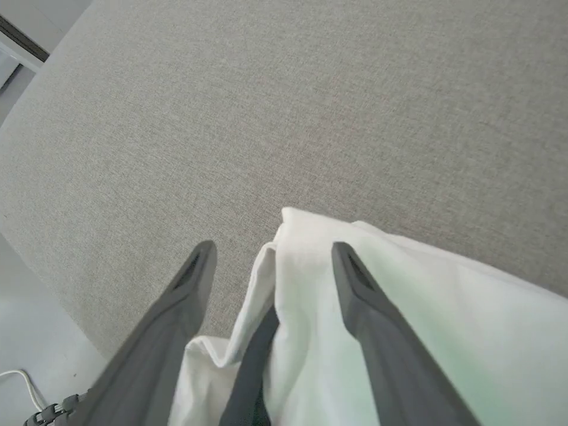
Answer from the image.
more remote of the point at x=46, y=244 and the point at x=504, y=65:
the point at x=46, y=244
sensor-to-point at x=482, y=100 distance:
7.1 inches
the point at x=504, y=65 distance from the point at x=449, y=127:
2.3 inches
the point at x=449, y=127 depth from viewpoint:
7.0 inches
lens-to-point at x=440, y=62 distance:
7.7 inches
